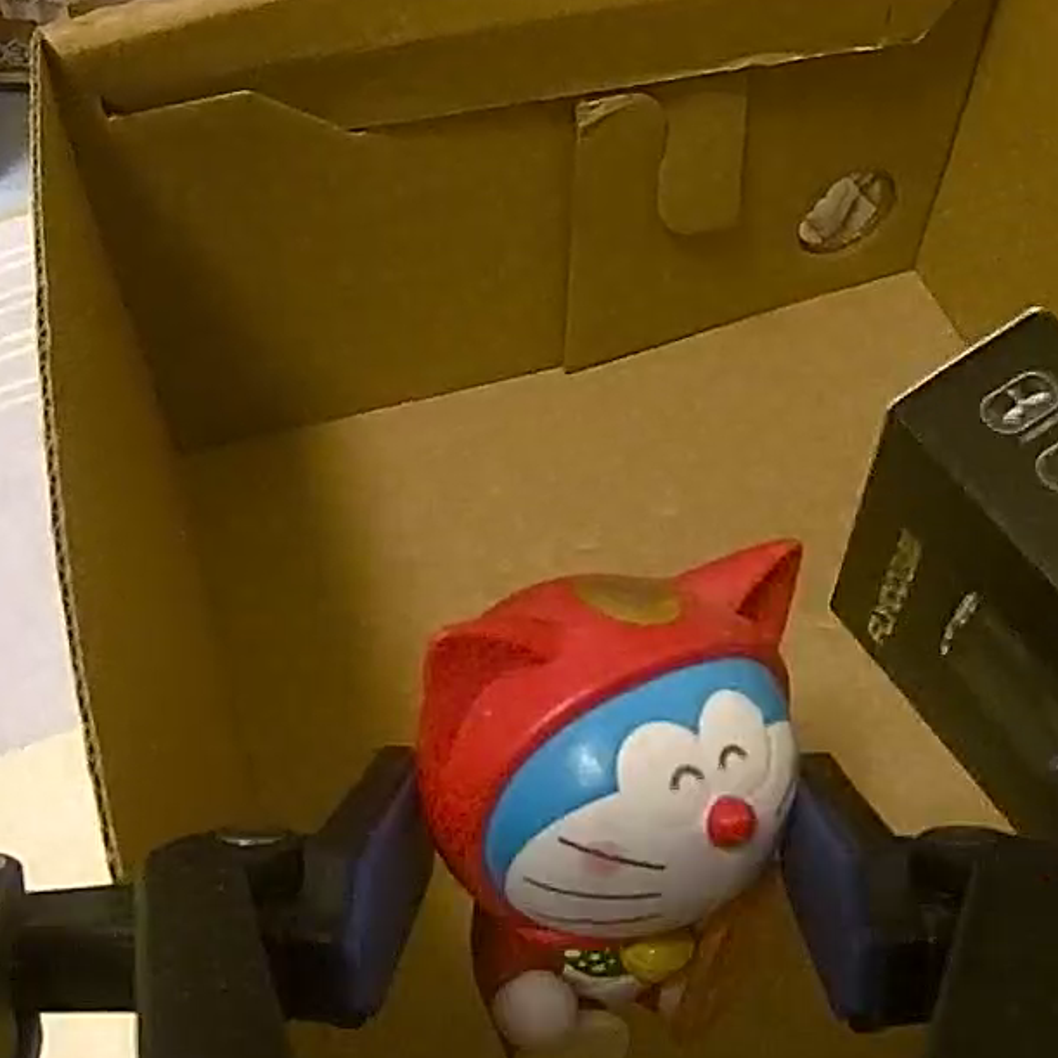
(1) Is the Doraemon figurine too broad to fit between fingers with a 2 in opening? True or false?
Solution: False.
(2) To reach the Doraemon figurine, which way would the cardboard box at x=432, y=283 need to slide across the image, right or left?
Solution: Right.
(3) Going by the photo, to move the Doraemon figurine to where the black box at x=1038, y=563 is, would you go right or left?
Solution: Right.
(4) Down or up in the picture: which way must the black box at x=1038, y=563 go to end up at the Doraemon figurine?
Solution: Down.
